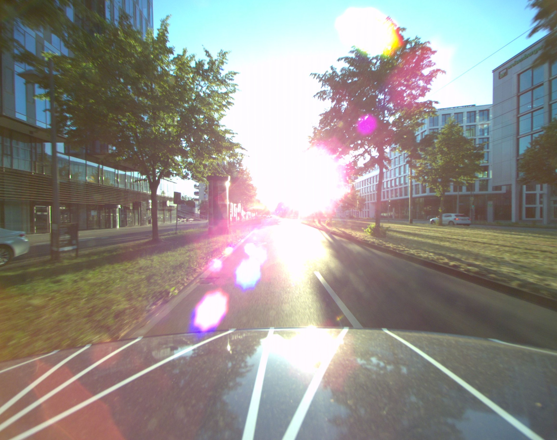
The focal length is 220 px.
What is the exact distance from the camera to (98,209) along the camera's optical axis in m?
23.9

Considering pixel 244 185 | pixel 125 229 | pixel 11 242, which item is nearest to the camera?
pixel 11 242

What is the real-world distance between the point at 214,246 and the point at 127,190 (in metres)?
24.8

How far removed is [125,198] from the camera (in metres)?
27.8

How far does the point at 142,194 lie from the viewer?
104 ft

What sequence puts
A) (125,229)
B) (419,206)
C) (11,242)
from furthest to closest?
(419,206) > (125,229) > (11,242)

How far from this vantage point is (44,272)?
19.8 ft

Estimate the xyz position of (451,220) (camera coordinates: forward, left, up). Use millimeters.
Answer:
(23640, -18087, -30)

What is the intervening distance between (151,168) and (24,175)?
13.6m

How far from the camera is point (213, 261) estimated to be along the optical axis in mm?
7526

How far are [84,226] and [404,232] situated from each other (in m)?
30.0

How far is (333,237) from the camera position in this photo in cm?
1470

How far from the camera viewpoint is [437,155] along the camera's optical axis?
21676 mm

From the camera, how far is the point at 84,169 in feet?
72.7

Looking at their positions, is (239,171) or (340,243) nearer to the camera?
(340,243)

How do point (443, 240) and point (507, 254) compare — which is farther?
point (443, 240)

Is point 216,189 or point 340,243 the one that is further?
point 216,189

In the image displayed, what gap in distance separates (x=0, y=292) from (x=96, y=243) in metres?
10.0

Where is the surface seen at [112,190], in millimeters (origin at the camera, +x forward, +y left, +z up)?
(25254, 19615, 3493)

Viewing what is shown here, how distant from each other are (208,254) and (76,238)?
4363 millimetres

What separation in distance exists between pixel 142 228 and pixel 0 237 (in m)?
21.0

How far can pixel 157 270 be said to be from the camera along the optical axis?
6.25 metres

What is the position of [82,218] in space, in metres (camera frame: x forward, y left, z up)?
(22.35, 20.63, 0.15)
